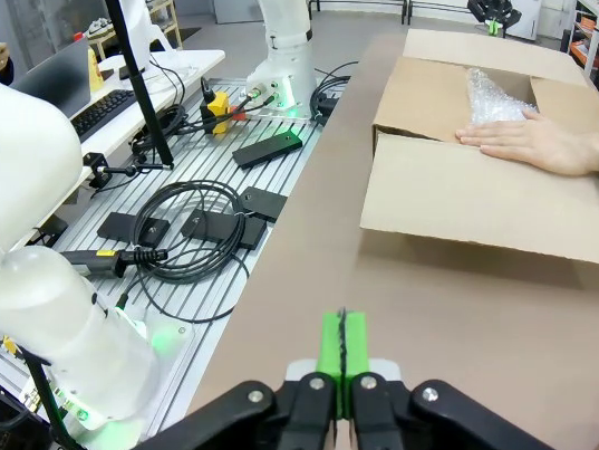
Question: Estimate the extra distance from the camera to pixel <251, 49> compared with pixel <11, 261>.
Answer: Just about 311.3 cm.

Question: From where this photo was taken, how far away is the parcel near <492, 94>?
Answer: The camera is 52.5 cm from the parcel near <492, 94>.

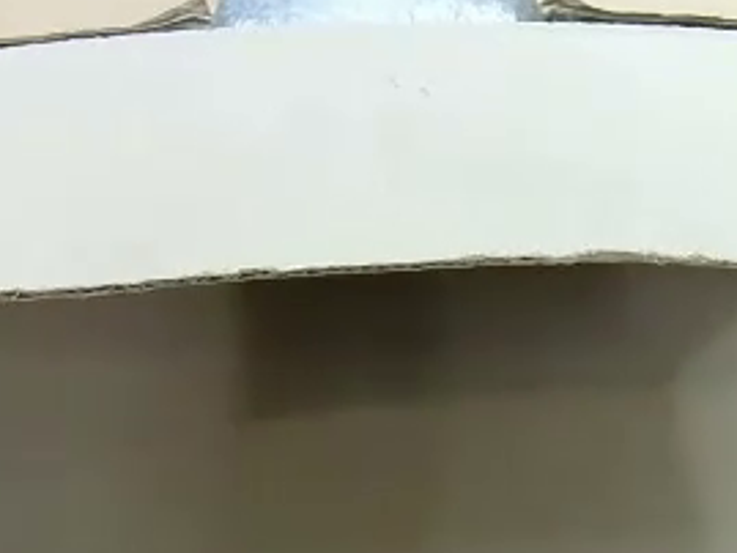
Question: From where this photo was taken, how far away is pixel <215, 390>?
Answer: The camera is 32.8 cm from pixel <215, 390>.

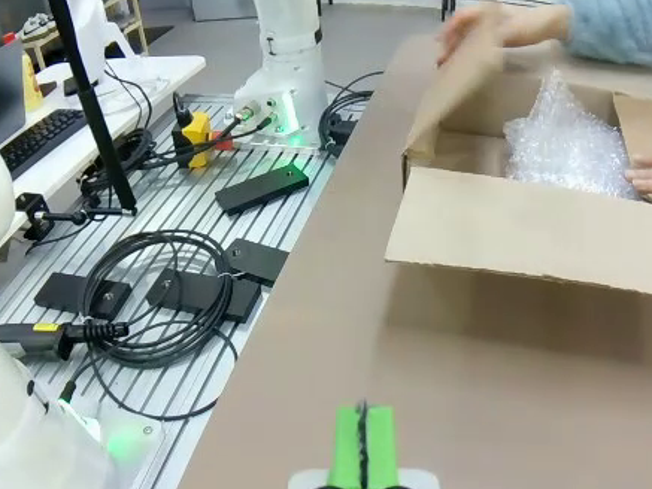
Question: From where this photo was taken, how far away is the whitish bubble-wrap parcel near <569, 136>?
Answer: The camera is 55.2 cm from the whitish bubble-wrap parcel near <569, 136>.

